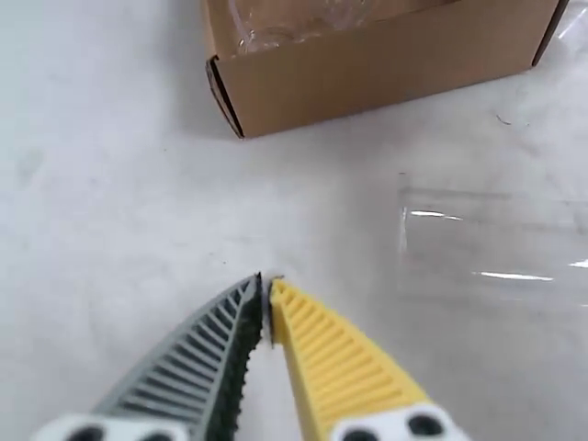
How far is the spot at column 102, row 49 located from the spot at column 108, row 123?
A. 0.118 m
B. 0.062 m
C. 0.032 m
B.
How far is the spot at column 104, row 245 located from the spot at column 485, row 106?
A. 0.092 m
B. 0.188 m
B.
How far is the spot at column 375, row 55 located from the spot at column 127, row 94?
A. 0.063 m
B. 0.667 m
C. 0.139 m
D. 0.304 m
C.
Let me know the depth of the spot at column 104, row 245.
A. 0.193 m
B. 0.296 m
C. 0.082 m
D. 0.126 m
A.
